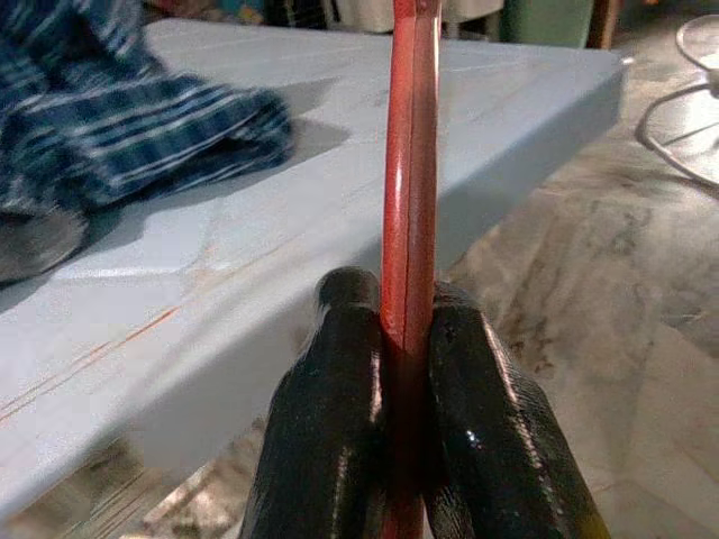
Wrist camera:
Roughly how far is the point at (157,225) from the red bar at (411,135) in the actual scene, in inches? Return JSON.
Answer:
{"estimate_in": 7.9}
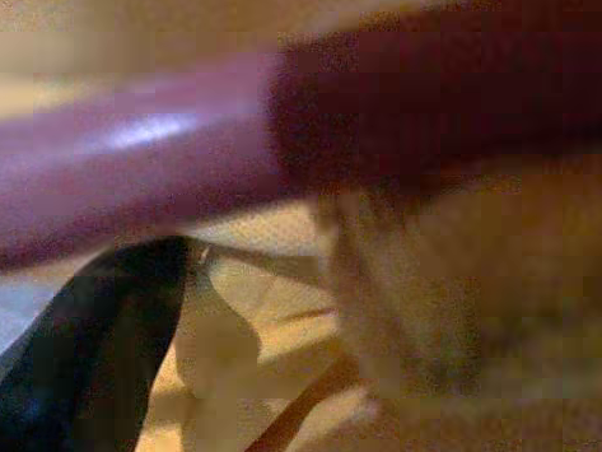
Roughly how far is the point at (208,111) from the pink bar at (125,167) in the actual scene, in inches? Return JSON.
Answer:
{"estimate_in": 0.4}
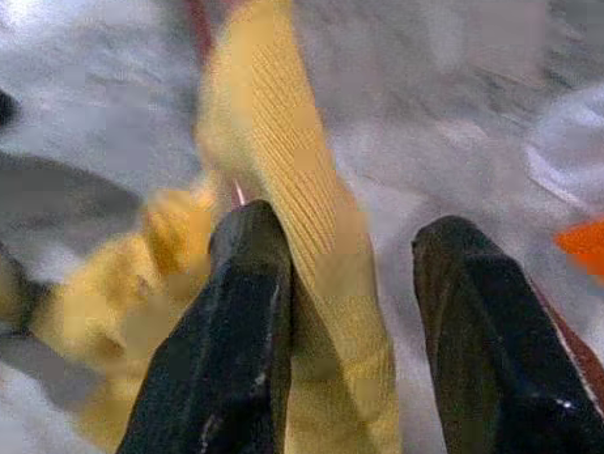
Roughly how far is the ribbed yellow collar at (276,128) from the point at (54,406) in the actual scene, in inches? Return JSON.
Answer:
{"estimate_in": 31.7}
